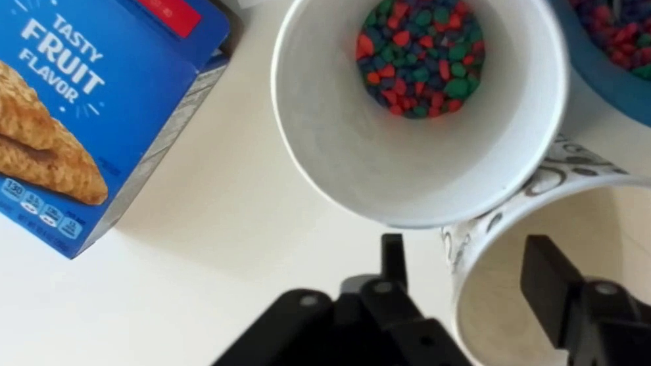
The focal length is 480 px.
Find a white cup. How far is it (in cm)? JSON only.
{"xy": [415, 173], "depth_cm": 19.3}
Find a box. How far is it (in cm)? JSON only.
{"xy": [89, 56], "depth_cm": 22.2}
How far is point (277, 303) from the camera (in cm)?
11.8
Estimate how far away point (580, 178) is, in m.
0.147
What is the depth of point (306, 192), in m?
0.286
